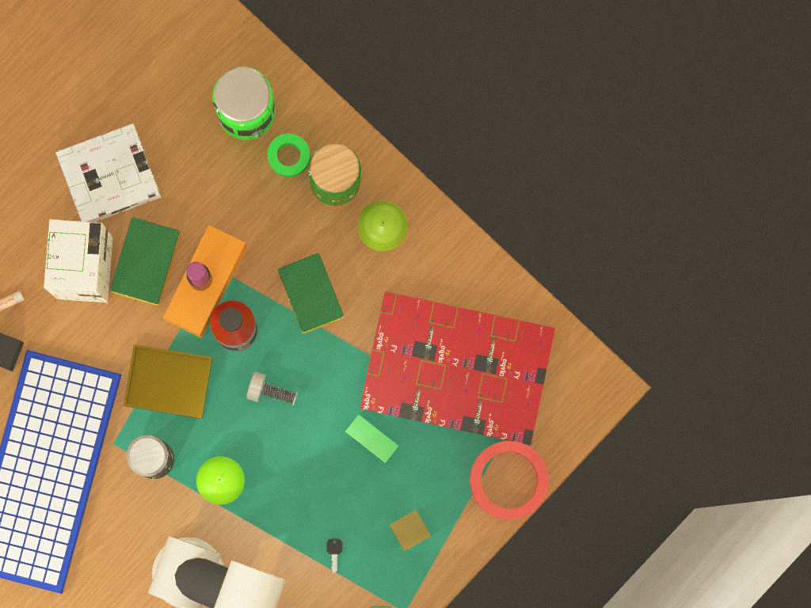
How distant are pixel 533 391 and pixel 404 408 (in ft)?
0.570

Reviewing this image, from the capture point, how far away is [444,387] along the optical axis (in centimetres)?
350.0

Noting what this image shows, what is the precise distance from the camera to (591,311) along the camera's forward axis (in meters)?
4.423

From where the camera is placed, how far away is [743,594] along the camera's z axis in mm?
3112

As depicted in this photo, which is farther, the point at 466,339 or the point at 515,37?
the point at 515,37

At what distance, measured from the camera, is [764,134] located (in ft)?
14.622

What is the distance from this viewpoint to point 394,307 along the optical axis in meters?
3.509

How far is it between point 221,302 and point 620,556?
113.6cm

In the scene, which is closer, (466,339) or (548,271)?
(466,339)

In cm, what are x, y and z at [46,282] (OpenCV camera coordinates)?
(-46.0, -2.8, 336.5)

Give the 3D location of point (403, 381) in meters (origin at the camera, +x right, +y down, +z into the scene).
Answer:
(-0.003, 0.103, 3.500)

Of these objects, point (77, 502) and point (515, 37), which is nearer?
point (77, 502)

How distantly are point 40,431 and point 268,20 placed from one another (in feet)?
3.911

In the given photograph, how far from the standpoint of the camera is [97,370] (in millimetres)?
3499

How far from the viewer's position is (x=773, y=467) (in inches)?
173.40

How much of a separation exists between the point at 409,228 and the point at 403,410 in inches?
9.75

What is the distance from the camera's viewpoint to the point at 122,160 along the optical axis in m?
3.508

